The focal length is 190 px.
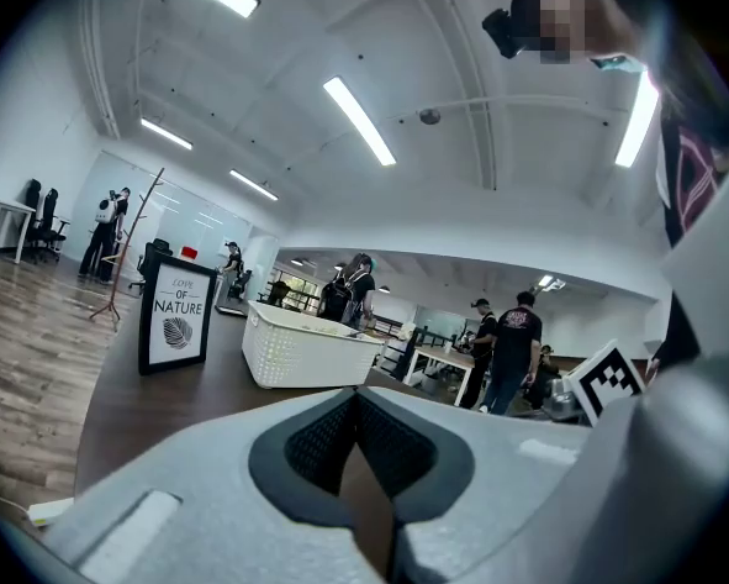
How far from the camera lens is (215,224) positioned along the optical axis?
3.631 meters

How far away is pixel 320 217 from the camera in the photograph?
4.500 metres

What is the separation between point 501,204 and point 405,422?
3427mm

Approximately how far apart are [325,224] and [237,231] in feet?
7.498

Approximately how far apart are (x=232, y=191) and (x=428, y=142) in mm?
4521

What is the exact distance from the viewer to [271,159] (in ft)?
11.399

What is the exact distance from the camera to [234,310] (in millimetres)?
882

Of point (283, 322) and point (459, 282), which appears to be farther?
point (459, 282)

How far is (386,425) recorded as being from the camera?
0.076 metres

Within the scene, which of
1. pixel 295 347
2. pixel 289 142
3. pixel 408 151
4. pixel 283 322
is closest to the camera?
pixel 295 347

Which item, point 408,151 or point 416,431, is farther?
point 408,151

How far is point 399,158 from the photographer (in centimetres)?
276.4

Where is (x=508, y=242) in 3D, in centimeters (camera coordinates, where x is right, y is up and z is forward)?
(206.4, 71.2, 227.6)

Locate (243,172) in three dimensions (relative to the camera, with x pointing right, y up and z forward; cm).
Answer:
(-298.6, 302.4, 371.2)

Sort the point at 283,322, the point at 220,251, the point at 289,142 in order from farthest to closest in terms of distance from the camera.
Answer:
the point at 220,251, the point at 289,142, the point at 283,322

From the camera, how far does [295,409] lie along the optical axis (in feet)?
0.251

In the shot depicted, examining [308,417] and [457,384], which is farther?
[457,384]

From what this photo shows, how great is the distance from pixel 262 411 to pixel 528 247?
3178 millimetres

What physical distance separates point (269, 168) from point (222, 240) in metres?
2.087

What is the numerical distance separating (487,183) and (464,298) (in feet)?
8.383

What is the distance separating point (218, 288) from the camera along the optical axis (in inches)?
128.56

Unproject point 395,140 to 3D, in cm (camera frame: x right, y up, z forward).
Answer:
(49.0, 233.7, 241.9)

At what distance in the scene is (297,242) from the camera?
15.707 ft
